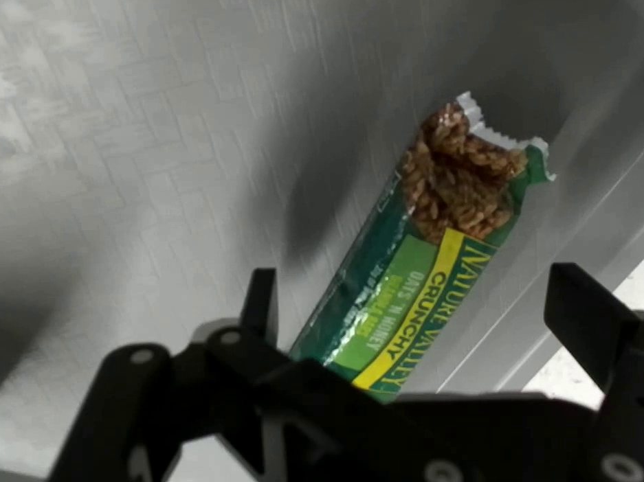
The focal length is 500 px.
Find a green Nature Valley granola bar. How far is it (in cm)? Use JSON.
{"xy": [440, 222], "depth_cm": 15.4}
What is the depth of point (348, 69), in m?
0.15
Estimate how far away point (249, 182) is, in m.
0.16
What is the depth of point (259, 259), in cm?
17.9
